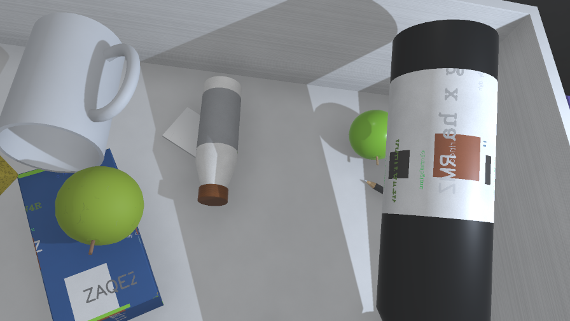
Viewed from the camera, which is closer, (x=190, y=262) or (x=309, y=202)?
(x=190, y=262)

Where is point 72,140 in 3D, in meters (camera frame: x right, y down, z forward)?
(-0.184, -0.017, 0.363)

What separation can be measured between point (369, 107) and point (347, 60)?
78 mm

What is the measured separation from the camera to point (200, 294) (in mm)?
404

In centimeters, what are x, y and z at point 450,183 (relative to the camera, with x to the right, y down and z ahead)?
(12.3, 1.7, 31.1)

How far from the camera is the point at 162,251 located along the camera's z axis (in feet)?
1.354

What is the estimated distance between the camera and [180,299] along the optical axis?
0.398 m

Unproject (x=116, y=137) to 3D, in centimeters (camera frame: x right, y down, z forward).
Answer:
(-18.3, -2.5, 45.1)

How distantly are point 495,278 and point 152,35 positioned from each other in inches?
17.45

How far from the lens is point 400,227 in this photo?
0.325 meters

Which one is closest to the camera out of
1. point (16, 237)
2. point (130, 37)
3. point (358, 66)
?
point (16, 237)

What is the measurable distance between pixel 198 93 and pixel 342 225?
0.227 m

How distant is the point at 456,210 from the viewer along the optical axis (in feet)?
1.011

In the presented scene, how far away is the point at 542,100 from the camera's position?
0.390 metres

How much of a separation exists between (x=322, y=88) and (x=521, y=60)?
0.222m

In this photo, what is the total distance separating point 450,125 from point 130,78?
24.4cm

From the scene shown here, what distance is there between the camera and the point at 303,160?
1.597ft

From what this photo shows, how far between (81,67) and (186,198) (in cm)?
17.1

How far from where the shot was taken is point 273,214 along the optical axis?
452mm

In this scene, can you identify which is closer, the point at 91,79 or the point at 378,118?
the point at 91,79

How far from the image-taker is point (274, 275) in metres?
0.426

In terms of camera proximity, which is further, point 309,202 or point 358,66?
point 358,66

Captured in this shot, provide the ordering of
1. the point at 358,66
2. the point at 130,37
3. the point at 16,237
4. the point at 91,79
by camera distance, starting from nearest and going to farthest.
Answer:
the point at 91,79 → the point at 16,237 → the point at 130,37 → the point at 358,66
